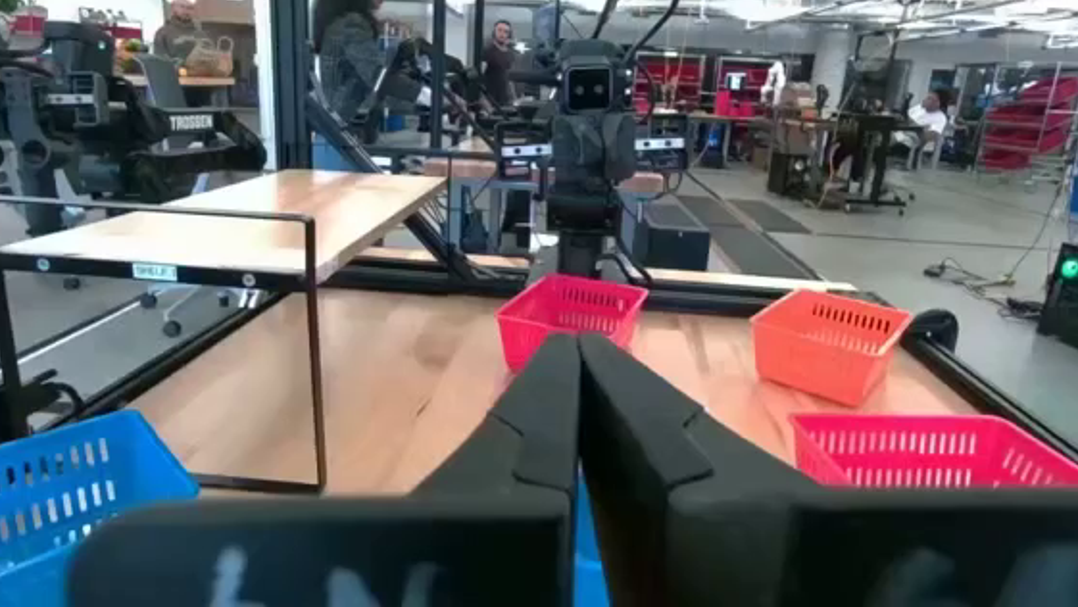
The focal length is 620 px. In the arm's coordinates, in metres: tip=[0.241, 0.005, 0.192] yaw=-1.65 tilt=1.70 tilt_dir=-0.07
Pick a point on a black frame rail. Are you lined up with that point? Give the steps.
Black frame rail: at (0, 260)
Going straight down, the gripper lands: below the image
Offset right in the image: about -0.328 m
Offset up in the image: about 0.265 m
Image right, in the arm's axes = (cos(yaw), sin(yaw)) = (cos(-1.65), sin(-1.65)) = (-0.079, -0.997)
Image up, in the arm's axes = (-sin(yaw), cos(yaw)) = (0.997, -0.079)
Move = offset right * image right + offset up * image up = -0.328 * (-0.079, -0.997) + 0.265 * (0.997, -0.079) = (0.290, 0.306) m
Target = tip + move = (0.241, 0.005) + (0.290, 0.306) = (0.531, 0.311) m
Length of the move = sqrt(0.290^2 + 0.306^2) = 0.422 m
Lined up (within 0.02 m)? 0.422 >= 0.02, so no
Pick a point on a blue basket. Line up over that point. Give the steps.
Blue basket: at (10, 502)
Going straight down, the gripper lands: below the image
Offset right in the image: about -0.284 m
Offset up in the image: about 0.198 m
Image right, in the arm's axes = (cos(yaw), sin(yaw)) = (cos(-1.65), sin(-1.65)) = (-0.079, -0.997)
Image up, in the arm's axes = (-sin(yaw), cos(yaw)) = (0.997, -0.079)
Move = offset right * image right + offset up * image up = -0.284 * (-0.079, -0.997) + 0.198 * (0.997, -0.079) = (0.220, 0.268) m
Target = tip + move = (0.241, 0.005) + (0.220, 0.268) = (0.461, 0.273) m
Length of the move = sqrt(0.220^2 + 0.268^2) = 0.347 m
Already lined up (within 0.02 m)? 0.347 >= 0.02, so no
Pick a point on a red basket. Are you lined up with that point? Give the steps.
Red basket: at (856, 450)
Going straight down, the gripper lands: below the image
Offset right in the image: about 0.224 m
Offset up in the image: about 0.271 m
Image right, in the arm's axes = (cos(yaw), sin(yaw)) = (cos(-1.65), sin(-1.65)) = (-0.079, -0.997)
Image up, in the arm's axes = (-sin(yaw), cos(yaw)) = (0.997, -0.079)
Move = offset right * image right + offset up * image up = 0.224 * (-0.079, -0.997) + 0.271 * (0.997, -0.079) = (0.252, -0.245) m
Target = tip + move = (0.241, 0.005) + (0.252, -0.245) = (0.493, -0.240) m
Length of the move = sqrt(0.252^2 + (-0.245)^2) = 0.351 m
Lined up (within 0.02 m)? 0.351 >= 0.02, so no
